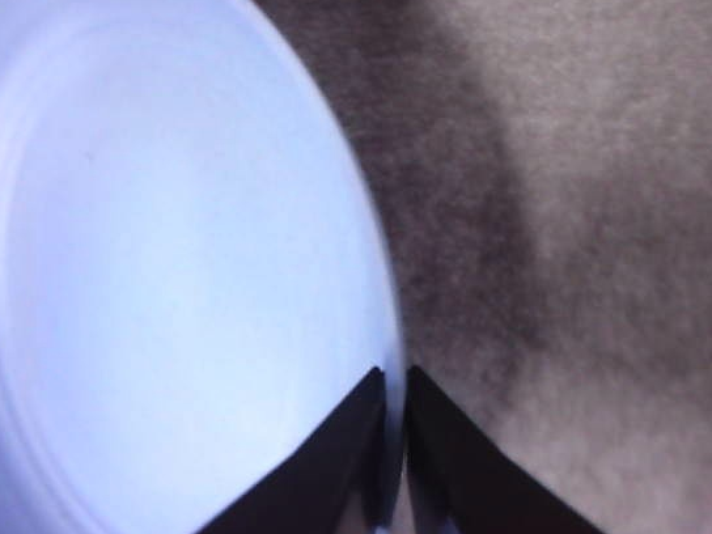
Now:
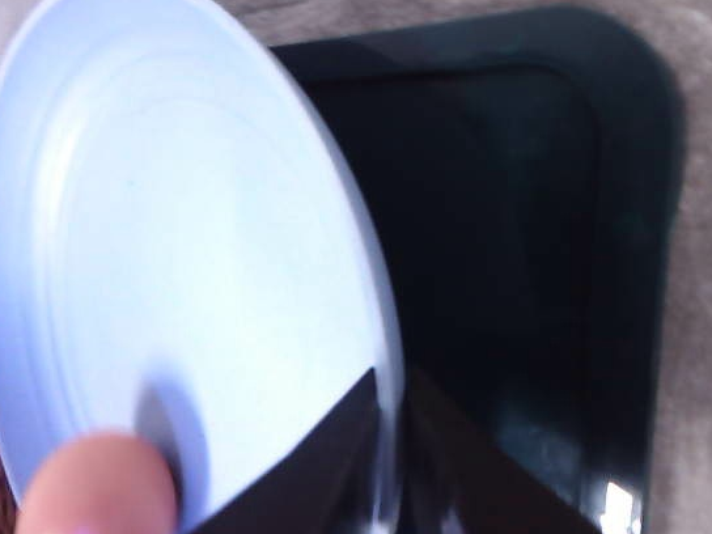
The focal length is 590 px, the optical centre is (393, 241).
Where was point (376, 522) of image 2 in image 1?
moved
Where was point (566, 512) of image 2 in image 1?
on the gripper
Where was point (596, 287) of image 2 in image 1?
out of view
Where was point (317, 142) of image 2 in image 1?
moved
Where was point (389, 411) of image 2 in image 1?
moved
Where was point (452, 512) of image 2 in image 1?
on the gripper
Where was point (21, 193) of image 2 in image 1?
out of view
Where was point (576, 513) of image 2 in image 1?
on the gripper
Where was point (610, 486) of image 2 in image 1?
out of view
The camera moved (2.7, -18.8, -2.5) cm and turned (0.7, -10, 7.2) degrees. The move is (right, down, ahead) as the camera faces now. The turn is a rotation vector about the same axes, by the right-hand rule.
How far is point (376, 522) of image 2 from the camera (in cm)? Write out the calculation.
Match in image 1: it moved, so can't triangulate
Depth by eye ≈ 10.3 cm
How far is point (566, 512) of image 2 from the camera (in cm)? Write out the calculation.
Match in image 1: it moves with the camera, so can't triangulate
Depth by eye ≈ 7.2 cm
